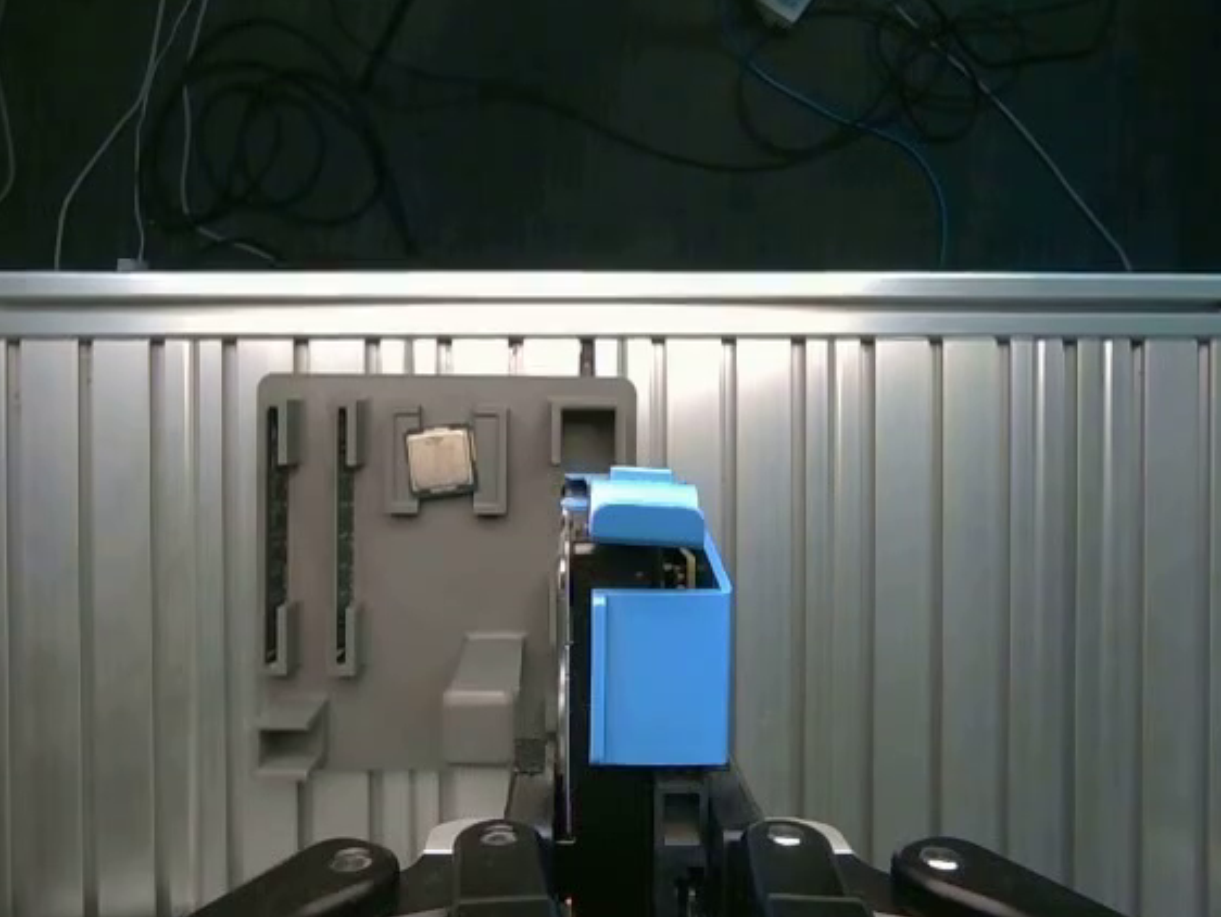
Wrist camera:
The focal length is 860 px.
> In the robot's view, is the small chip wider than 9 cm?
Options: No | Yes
No
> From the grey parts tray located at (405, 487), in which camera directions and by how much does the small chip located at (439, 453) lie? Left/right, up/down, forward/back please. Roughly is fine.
Right by 2 cm, then up by 2 cm, then back by 0 cm
